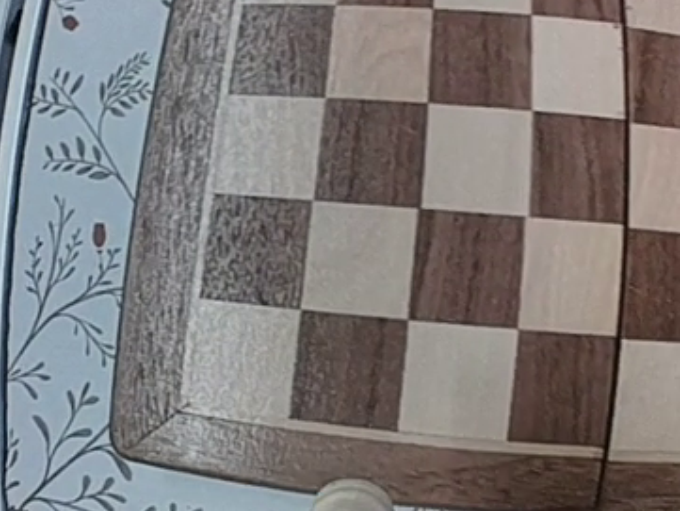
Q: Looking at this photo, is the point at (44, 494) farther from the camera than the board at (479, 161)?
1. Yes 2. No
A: 1.
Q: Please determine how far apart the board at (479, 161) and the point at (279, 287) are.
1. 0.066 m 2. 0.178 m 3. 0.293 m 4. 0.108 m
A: 1.
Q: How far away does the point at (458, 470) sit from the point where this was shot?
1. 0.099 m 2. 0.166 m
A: 2.
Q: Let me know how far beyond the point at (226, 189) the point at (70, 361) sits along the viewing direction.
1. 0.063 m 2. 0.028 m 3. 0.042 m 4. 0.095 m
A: 2.
